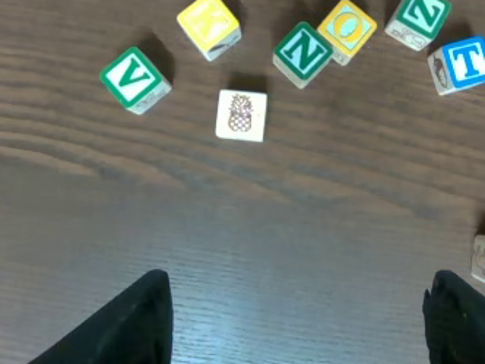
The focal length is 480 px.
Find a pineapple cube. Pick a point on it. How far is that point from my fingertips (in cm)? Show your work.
Where the fingertips would meet: pixel (290, 298), depth ~ 9.5 cm
Pineapple cube: pixel (241, 114), depth ~ 30.3 cm
Ahead = object depth - fingertip depth = 30.3 - 9.5 = 20.8 cm
Right of the fingertips ~ -3.3 cm
Down from the fingertips ~ -4.4 cm
Total distance = sqrt(ahead**2 + right**2 + down**2) = sqrt(20.8**2 + (-3.3)**2 + (-4.4)**2) = 21.5 cm
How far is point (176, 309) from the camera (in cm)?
32.1
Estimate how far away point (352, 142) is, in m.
0.337
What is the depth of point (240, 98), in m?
0.304
